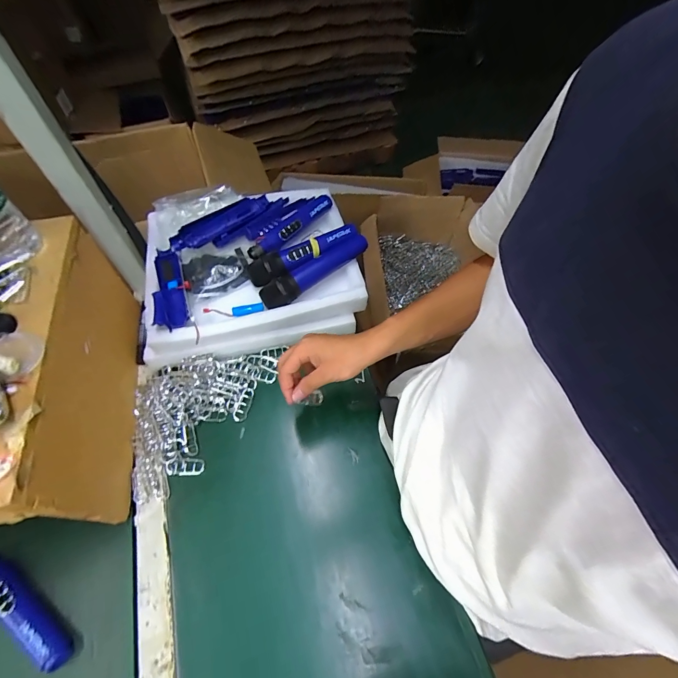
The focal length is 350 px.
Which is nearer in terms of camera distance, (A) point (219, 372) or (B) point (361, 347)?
(B) point (361, 347)

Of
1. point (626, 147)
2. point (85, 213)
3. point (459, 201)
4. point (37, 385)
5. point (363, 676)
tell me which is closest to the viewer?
point (626, 147)

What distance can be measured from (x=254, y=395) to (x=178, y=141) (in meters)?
0.89

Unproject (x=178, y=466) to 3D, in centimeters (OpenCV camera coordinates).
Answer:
(-23.8, 18.8, 51.4)

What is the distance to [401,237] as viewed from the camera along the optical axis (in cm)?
113.8

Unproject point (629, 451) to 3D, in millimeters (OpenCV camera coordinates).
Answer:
(135, 53, 162)

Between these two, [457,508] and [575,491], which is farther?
[457,508]

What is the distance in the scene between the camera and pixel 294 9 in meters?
1.57

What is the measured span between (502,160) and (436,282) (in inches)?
41.90

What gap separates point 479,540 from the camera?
11.83 inches

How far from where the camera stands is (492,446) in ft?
0.87

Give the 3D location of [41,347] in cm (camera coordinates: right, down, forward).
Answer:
(-32.9, 0.9, 38.5)

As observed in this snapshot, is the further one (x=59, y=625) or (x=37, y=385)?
(x=59, y=625)

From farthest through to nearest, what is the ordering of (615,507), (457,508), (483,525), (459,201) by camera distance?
(459,201)
(457,508)
(483,525)
(615,507)

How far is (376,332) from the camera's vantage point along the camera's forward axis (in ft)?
1.42

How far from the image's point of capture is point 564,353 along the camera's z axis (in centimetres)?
19.8

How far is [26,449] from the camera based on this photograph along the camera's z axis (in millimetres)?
336

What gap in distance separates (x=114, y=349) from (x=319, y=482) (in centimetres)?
40.1

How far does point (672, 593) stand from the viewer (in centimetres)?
14.8

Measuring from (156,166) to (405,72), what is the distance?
162.9cm

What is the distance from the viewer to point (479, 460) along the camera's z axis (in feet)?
0.92

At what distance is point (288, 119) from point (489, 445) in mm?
1973

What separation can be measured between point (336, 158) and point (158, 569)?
7.015 feet
